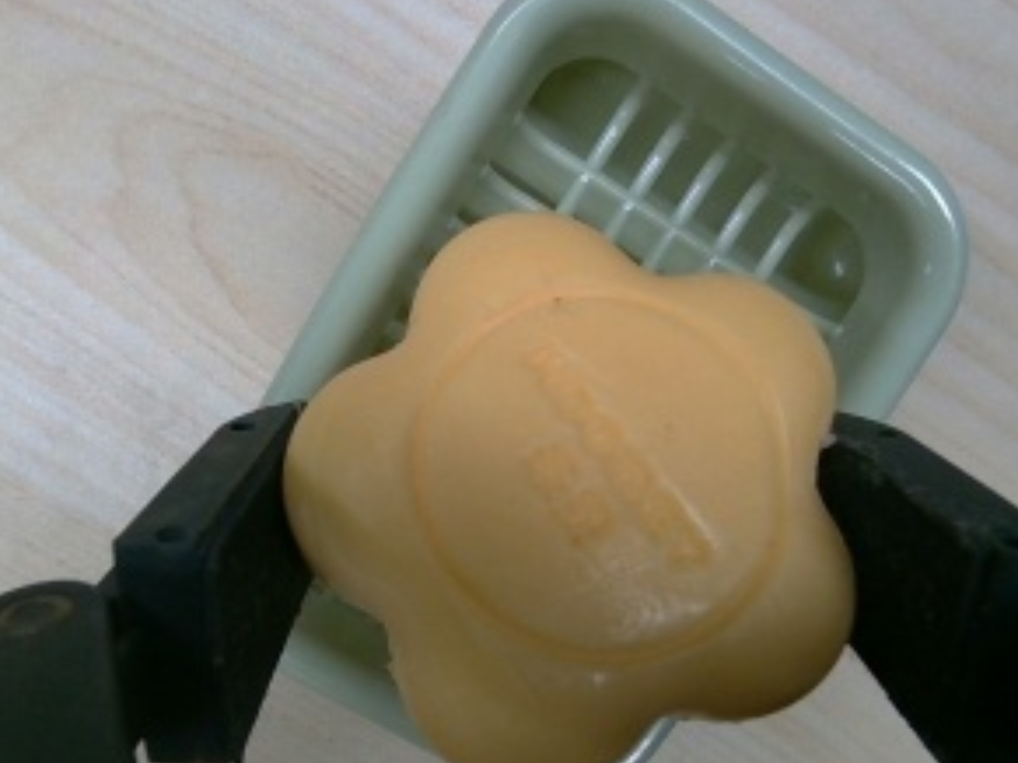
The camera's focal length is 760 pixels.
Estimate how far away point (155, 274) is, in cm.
14.7
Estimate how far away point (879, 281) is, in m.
0.133
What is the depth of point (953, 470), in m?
0.079
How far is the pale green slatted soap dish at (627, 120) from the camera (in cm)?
12.0
